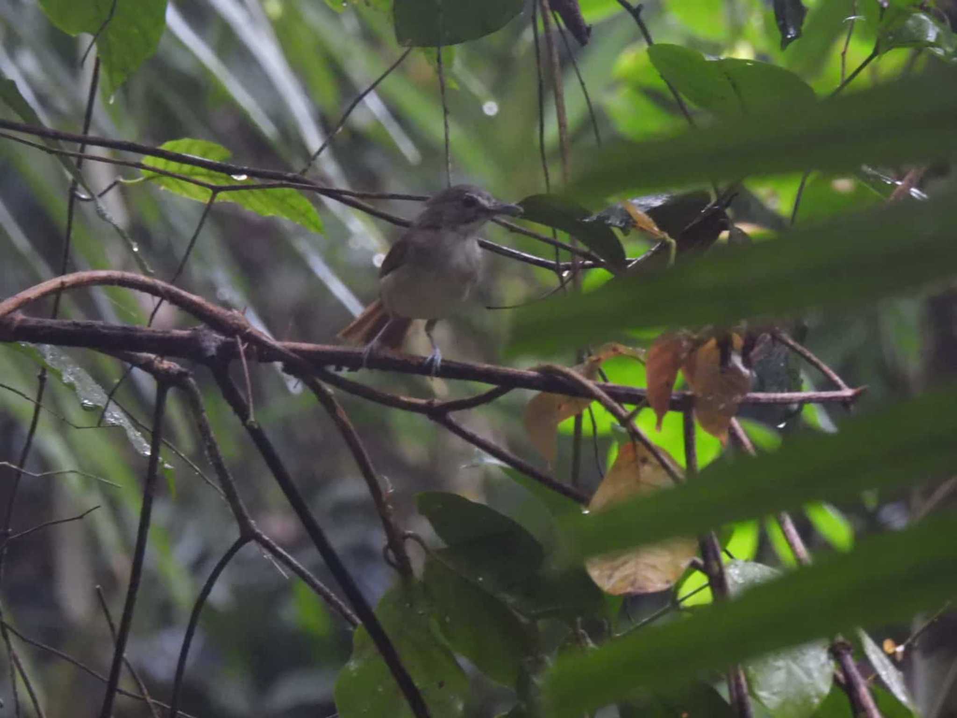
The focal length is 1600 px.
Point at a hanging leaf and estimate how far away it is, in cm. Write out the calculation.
Location: (240, 197)
Edge pixels: (146, 157), (321, 220)
Apparent size = √((321 − 146)² + (220 − 157)²) = 186 px
Physical size ≈ 11.8 cm
Distance = focal length × physical size ÷ apparent size = 1600 × 11.8 ÷ 186 = 101.5 cm
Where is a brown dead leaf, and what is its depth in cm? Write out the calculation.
Location: (646, 557)
Edge pixels: (631, 442), (642, 592)
Apparent size = √((642 − 631)² + (592 − 442)²) = 150 px
Physical size ≈ 7.7 cm
Distance = focal length × physical size ÷ apparent size = 1600 × 7.7 ÷ 150 = 82.1 cm
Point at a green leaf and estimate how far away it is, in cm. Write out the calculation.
Location: (505, 560)
Edge pixels: (415, 499), (595, 613)
Apparent size = √((595 − 415)² + (613 − 499)²) = 213 px
Physical size ≈ 11.8 cm
Distance = focal length × physical size ÷ apparent size = 1600 × 11.8 ÷ 213 = 88.6 cm
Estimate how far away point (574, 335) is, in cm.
48.7
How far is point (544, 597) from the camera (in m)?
0.87
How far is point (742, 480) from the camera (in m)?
0.49
